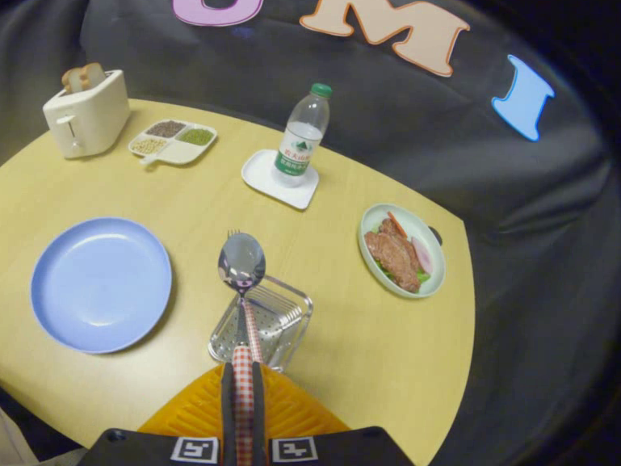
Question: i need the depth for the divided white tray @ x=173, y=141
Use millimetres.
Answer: 468

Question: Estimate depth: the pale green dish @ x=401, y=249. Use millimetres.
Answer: 445

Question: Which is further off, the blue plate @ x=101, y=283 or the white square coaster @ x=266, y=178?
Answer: white square coaster

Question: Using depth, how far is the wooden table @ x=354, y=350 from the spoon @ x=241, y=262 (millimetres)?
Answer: 249

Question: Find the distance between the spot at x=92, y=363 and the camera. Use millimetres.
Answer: 202

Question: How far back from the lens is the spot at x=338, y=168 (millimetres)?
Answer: 595

